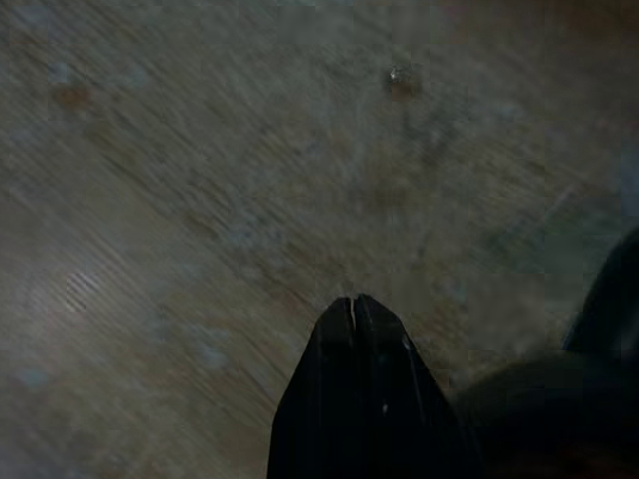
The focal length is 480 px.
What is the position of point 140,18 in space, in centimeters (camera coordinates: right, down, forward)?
(-6.3, -7.8, 16.8)

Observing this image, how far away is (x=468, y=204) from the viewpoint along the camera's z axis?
0.510 ft

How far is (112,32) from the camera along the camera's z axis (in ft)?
0.561

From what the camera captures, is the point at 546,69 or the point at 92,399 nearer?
the point at 546,69

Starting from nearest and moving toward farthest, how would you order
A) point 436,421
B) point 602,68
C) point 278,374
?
point 436,421
point 602,68
point 278,374

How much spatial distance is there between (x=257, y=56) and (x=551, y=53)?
0.305 feet

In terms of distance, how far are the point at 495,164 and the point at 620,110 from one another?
39 millimetres

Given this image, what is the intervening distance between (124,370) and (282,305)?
0.073m

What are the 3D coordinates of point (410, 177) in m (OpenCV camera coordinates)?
(0.030, -0.020, 0.158)

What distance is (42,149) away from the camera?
0.597ft

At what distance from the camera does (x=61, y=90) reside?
0.177 metres

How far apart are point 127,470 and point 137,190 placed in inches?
4.62

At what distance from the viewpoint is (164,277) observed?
18.0cm

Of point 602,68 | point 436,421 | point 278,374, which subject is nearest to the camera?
point 436,421

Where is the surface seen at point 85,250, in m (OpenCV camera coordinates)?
(-0.092, 0.004, 0.184)

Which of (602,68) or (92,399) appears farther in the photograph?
(92,399)

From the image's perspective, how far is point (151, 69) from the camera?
17.0 centimetres

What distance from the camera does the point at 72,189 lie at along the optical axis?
182mm

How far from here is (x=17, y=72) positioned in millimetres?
180

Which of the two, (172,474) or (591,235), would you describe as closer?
(591,235)

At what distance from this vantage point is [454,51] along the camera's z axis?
150mm

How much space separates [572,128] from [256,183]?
0.339ft
